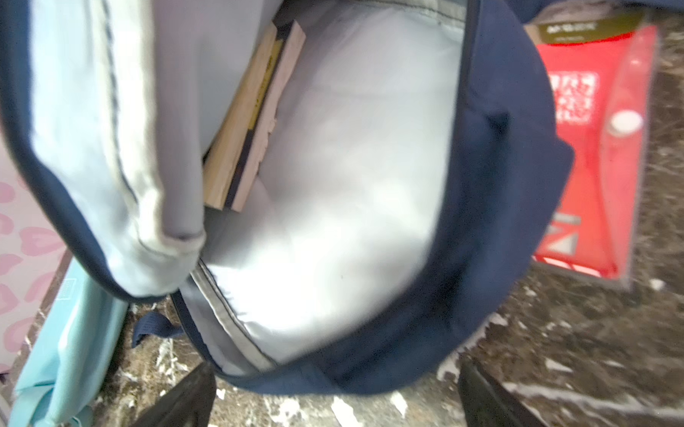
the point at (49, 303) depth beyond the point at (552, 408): 29.1 cm
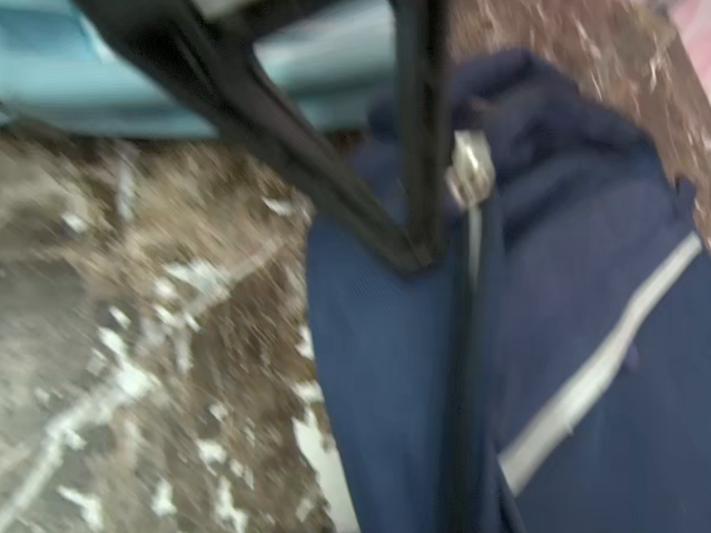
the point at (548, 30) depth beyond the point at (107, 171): 17.4 cm
